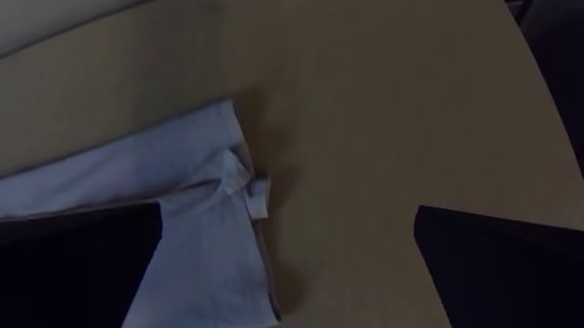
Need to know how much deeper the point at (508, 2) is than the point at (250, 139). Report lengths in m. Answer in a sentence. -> Subtracting the depth of the point at (250, 139) from that of the point at (508, 2) gives 0.205 metres.
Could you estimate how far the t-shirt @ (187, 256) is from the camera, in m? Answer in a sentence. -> Relative to the camera, the t-shirt @ (187, 256) sits at a depth of 0.337 metres.
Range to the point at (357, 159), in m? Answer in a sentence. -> Relative to the camera, the point at (357, 159) sits at a depth of 0.346 metres.
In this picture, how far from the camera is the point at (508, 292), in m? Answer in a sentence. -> Seen from the camera, the point at (508, 292) lies at a depth of 0.067 metres.
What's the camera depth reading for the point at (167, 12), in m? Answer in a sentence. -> The distance from the camera to the point at (167, 12) is 0.418 metres.
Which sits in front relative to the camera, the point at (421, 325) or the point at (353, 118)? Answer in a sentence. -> Depth-wise, of the point at (421, 325) and the point at (353, 118), the nearer is the point at (421, 325).
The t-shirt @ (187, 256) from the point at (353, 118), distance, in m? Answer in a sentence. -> Going straight from the t-shirt @ (187, 256) to the point at (353, 118) covers 0.190 metres.
